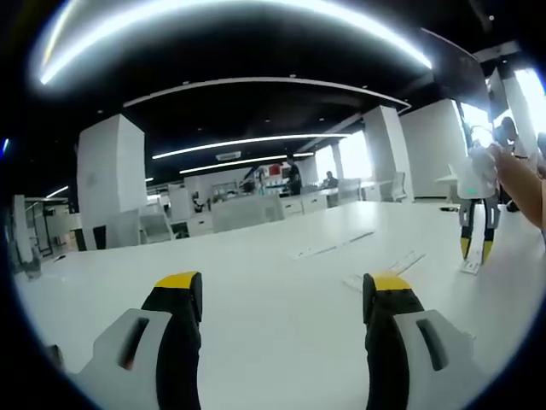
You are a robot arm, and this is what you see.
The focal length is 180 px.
depth at the point at (130,234):
1.38 meters
depth at the point at (189,137):
3.66 meters
depth at the point at (206,148):
4.29 meters
depth at the point at (238,281):
0.41 meters
depth at the point at (191,143):
3.94 meters
depth at the point at (376,115):
3.47 meters
est. distance the point at (130,234) to the point at (376,115):
4.93 meters
